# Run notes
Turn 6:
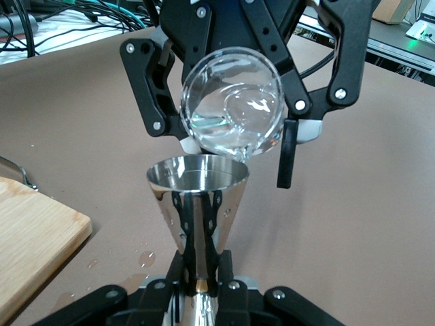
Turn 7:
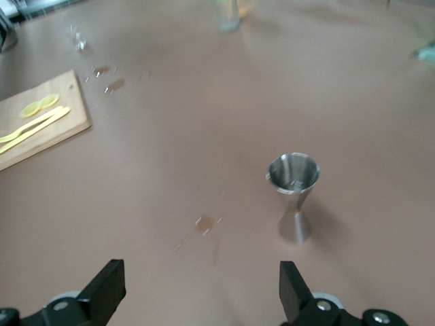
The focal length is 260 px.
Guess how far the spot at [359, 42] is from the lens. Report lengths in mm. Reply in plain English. From where the picture was taken, the spot at [359, 42] is about 584 millimeters away.
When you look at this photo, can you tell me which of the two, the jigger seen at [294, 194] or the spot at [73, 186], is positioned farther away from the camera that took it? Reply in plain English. Of the jigger seen at [294, 194] and the spot at [73, 186], the more remote from the camera is the spot at [73, 186].
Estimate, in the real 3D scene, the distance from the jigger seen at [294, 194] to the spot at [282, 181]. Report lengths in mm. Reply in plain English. The vector from the jigger seen at [294, 194] to the spot at [282, 181] has a length of 25 millimeters.
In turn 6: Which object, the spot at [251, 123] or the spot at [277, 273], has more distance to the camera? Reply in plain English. Between the spot at [251, 123] and the spot at [277, 273], the object deeper in the scene is the spot at [277, 273].
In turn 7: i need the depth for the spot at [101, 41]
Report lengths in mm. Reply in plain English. From the lens, the spot at [101, 41] is about 990 millimeters away.
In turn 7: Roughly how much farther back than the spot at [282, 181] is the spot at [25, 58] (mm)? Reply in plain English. Along the depth axis, the spot at [25, 58] lies beyond the spot at [282, 181] by 791 millimeters.
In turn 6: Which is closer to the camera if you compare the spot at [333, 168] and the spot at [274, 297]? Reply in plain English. Comparing how far the spot at [333, 168] and the spot at [274, 297] are from the camera, the nearer is the spot at [274, 297].
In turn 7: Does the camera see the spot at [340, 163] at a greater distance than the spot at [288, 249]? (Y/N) Y.
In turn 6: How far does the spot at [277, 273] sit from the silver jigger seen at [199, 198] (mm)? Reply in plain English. The silver jigger seen at [199, 198] and the spot at [277, 273] are 176 millimeters apart.
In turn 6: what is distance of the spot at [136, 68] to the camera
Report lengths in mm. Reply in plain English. The spot at [136, 68] lies at roughly 168 millimeters from the camera.
